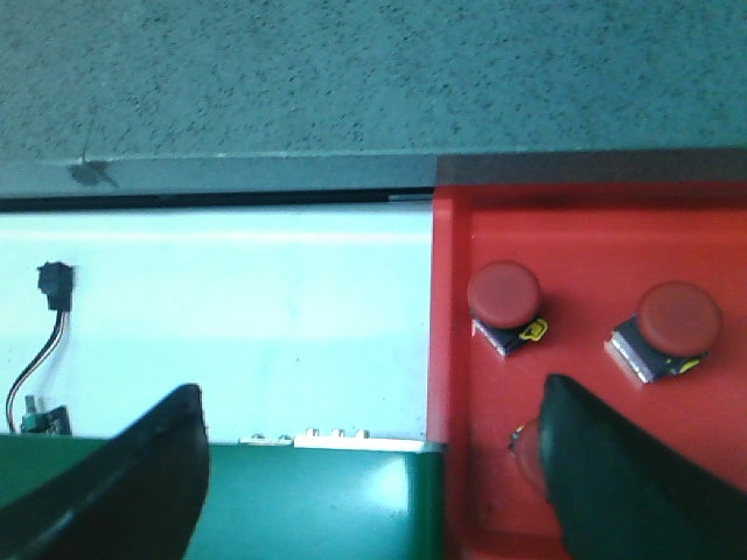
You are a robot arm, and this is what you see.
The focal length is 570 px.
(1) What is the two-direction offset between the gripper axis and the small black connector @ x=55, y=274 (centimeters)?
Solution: left by 24.4 cm / down by 9.0 cm
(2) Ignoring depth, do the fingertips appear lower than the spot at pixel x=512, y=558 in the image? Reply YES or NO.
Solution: NO
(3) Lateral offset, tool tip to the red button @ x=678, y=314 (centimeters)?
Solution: right by 14.7 cm
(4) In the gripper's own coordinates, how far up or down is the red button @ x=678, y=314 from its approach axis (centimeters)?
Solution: down by 5.1 cm
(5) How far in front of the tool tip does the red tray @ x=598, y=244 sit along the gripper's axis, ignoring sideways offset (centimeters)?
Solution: 26.2 cm
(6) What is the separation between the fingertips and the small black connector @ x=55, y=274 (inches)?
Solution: 16.0 in
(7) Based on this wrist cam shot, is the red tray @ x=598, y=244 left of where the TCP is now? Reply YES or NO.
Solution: NO
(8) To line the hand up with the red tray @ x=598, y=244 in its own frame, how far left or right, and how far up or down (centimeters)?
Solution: right by 14.4 cm / down by 4.8 cm
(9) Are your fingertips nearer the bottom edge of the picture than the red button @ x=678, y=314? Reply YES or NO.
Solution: YES
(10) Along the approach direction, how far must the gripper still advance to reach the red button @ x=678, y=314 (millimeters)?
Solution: 161 mm
